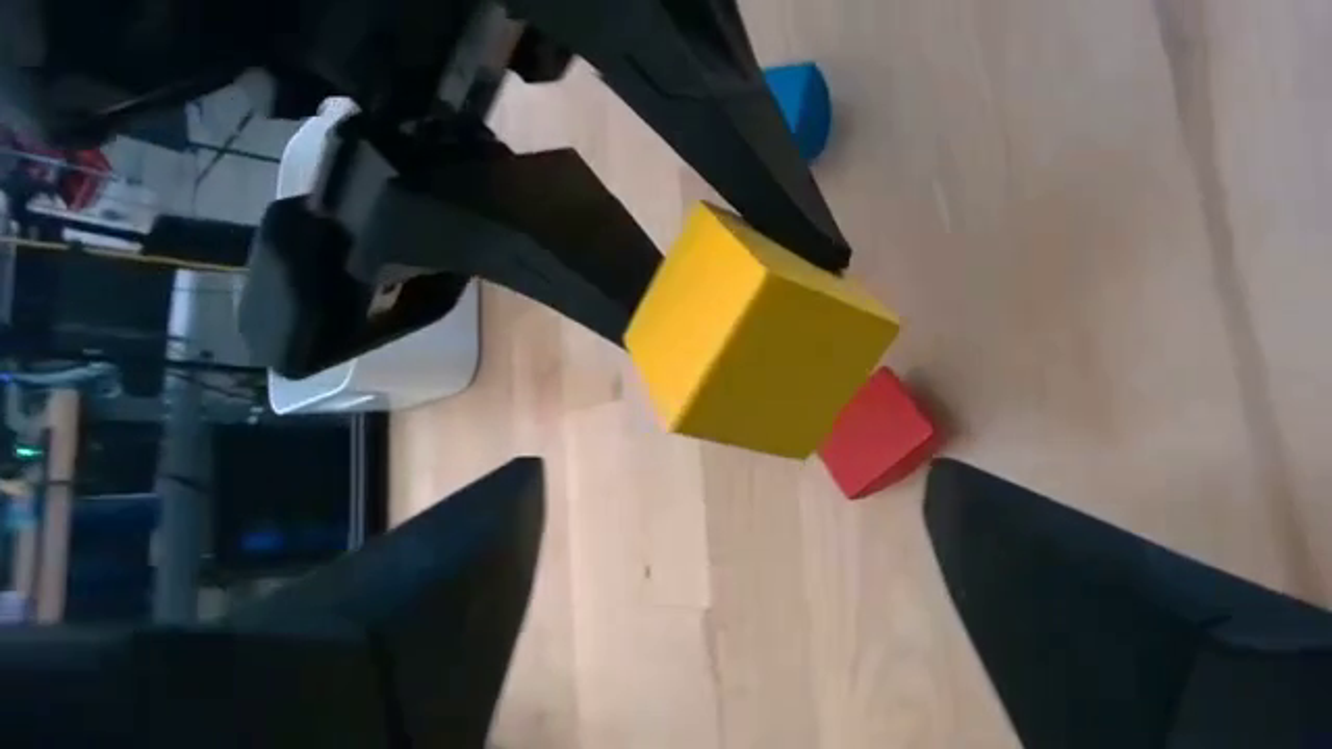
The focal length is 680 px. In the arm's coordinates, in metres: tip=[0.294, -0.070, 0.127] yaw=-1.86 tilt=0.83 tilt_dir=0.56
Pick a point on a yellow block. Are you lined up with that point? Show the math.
Yellow block: at (760, 336)
Spot straight below the gripper: (985, 495)
Gap right in the picture ≈ 0.012 m, ignoring height (the point only appears left of the landing spot because of the viewpoint)
Gap up in the picture ≈ 0.023 m
Picture right, in the arm's axes = (cos(yaw), sin(yaw)) = (cos(-1.86), sin(-1.86)) = (-0.285, -0.958)
Picture up, in the arm's axes = (-sin(yaw), cos(yaw)) = (0.958, -0.285)
Move = gap right × picture right + gap up × picture up = 0.012 × (-0.285, -0.958) + 0.023 × (0.958, -0.285) = (0.019, -0.018) m
Goal = tip + move = (0.294, -0.070) + (0.019, -0.018) = (0.313, -0.088) m
Distance to move = √(0.019² + (-0.018)²) = 0.026 m
Lined up (within 0.02 m)? 0.026 ≥ 0.02, so no
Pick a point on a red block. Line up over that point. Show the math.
Red block: at (881, 444)
Spot straight below the gripper: (985, 495)
Gap right in the picture ≈ -0.026 m
Gap up in the picture ≈ 0.016 m
Picture right, in the arm's axes = (cos(yaw), sin(yaw)) = (cos(-1.86), sin(-1.86)) = (-0.285, -0.958)
Picture up, in the arm's axes = (-sin(yaw), cos(yaw)) = (0.958, -0.285)
Move = gap right × picture right + gap up × picture up = -0.026 × (-0.285, -0.958) + 0.016 × (0.958, -0.285) = (0.023, 0.020) m
Goal = tip + move = (0.294, -0.070) + (0.023, 0.020) = (0.317, -0.050) m
Distance to move = √(0.023² + 0.020²) = 0.030 m
Lined up before moving (within 0.02 m)? 0.030 ≥ 0.02, so no
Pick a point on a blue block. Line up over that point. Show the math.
Blue block: at (798, 84)
Spot straight below the gripper: (985, 495)
Gap right in the picture ≈ -0.050 m
Gap up in the picture ≈ 0.154 m
Picture right, in the arm's axes = (cos(yaw), sin(yaw)) = (cos(-1.86), sin(-1.86)) = (-0.285, -0.958)
Picture up, in the arm's axes = (-sin(yaw), cos(yaw)) = (0.958, -0.285)
Move = gap right × picture right + gap up × picture up = -0.050 × (-0.285, -0.958) + 0.154 × (0.958, -0.285) = (0.162, 0.004) m
Goal = tip + move = (0.294, -0.070) + (0.162, 0.004) = (0.456, -0.066) m
Distance to move = √(0.162² + 0.004²) = 0.162 m
Lined up before moving (within 0.02 m)? 0.162 ≥ 0.02, so no
